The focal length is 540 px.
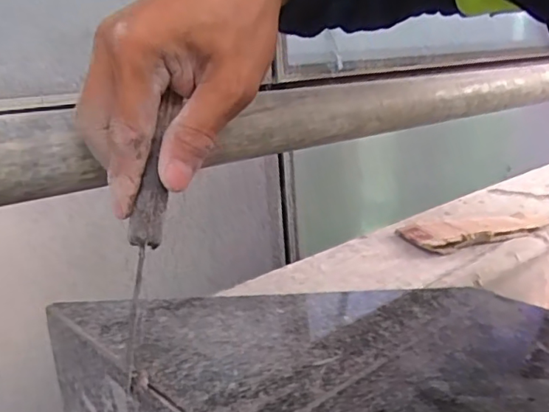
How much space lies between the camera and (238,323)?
1.107 feet

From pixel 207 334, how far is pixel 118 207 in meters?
0.100

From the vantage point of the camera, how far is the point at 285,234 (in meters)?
0.829

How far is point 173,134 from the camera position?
0.265m

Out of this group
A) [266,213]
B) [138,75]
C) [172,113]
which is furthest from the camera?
[266,213]

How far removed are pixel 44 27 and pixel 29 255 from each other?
0.796 ft

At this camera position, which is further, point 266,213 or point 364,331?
point 266,213

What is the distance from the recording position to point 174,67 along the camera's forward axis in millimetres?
258

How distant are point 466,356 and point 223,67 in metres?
0.188

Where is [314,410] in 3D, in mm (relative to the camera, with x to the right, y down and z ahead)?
(18, 91, 242)

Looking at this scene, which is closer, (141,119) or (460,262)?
(141,119)

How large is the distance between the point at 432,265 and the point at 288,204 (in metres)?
0.376

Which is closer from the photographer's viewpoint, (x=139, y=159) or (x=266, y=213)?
(x=139, y=159)

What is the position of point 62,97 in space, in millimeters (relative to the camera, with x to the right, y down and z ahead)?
(-231, -118, 591)

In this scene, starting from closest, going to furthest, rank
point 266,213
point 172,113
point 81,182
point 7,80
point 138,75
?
point 138,75, point 172,113, point 81,182, point 7,80, point 266,213

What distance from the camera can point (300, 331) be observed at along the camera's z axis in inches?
12.58

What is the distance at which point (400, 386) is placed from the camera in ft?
0.840

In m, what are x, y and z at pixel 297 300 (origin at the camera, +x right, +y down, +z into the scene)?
(0.016, 0.063, 0.366)

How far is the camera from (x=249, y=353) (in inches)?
11.82

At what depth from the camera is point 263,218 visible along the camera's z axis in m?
0.795

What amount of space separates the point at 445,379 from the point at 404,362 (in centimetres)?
2.3

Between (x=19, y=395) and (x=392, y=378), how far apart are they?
1.633 ft

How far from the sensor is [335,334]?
31.3 centimetres
